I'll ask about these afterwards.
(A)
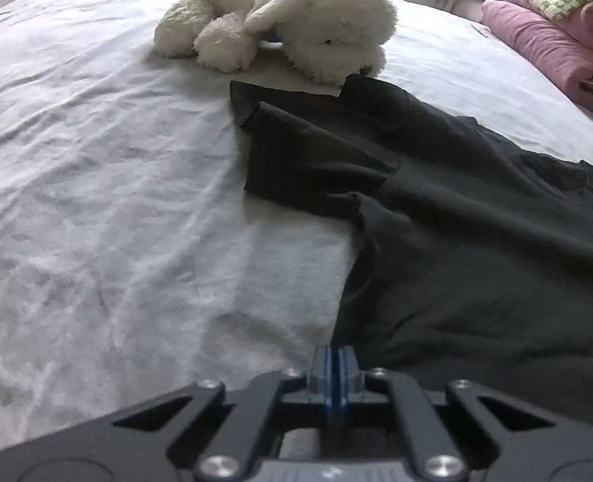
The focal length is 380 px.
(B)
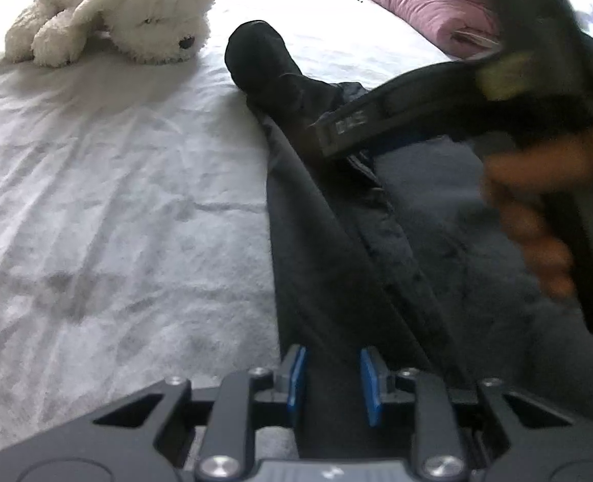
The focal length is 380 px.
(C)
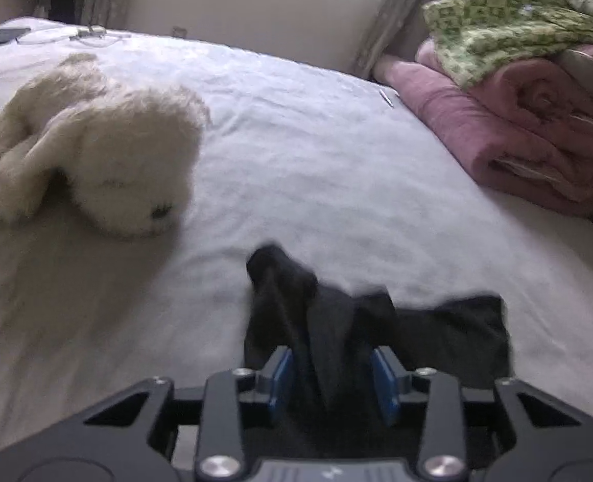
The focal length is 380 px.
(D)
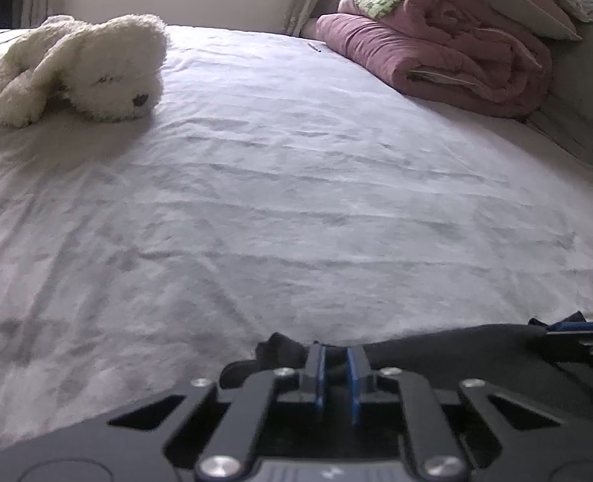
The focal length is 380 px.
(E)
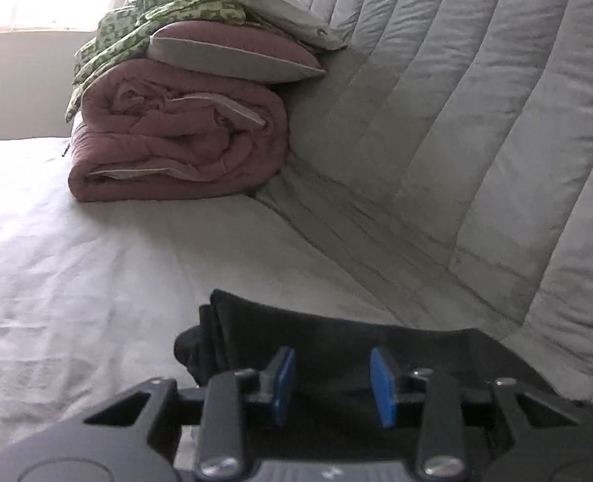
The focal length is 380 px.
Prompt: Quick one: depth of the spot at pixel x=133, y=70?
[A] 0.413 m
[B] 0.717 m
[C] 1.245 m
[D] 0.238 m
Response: B

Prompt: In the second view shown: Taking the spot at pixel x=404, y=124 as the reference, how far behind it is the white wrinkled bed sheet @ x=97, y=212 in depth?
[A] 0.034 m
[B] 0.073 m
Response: B

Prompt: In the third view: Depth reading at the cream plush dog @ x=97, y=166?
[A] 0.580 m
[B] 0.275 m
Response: B

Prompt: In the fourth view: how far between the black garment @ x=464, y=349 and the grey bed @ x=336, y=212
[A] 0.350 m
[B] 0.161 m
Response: B

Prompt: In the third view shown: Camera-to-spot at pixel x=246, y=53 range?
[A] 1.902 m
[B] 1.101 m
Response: B

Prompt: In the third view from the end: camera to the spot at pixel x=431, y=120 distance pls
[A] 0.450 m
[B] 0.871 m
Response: B

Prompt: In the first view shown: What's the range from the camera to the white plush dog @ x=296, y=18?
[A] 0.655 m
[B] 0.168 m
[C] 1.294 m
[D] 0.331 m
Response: D

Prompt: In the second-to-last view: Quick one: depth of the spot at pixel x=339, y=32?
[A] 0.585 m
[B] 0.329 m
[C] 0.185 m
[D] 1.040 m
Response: D

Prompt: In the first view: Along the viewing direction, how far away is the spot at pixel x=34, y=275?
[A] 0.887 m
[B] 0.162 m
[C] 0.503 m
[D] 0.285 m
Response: B

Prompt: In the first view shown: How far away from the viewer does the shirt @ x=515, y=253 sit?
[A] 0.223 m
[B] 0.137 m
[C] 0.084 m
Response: A

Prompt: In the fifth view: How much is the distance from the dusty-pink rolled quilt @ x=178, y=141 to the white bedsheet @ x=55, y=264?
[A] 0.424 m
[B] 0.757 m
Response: A

